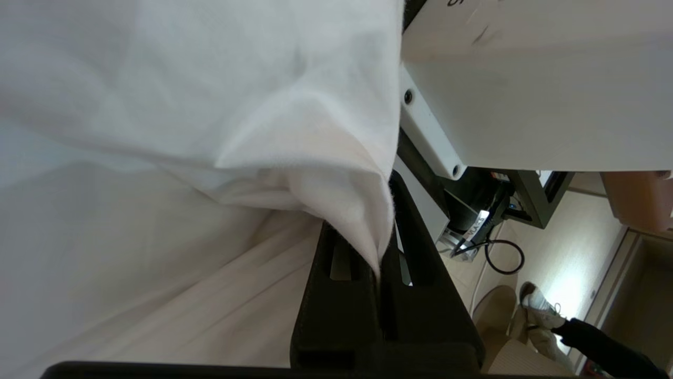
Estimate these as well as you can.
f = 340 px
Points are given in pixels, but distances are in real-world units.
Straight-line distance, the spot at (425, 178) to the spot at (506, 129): 8.0 centimeters.
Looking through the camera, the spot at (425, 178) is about 28.6 centimeters away.
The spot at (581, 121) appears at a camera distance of 18.4 centimeters.
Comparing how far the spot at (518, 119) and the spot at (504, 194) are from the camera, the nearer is the spot at (518, 119).
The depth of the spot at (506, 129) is 22.0 centimeters.
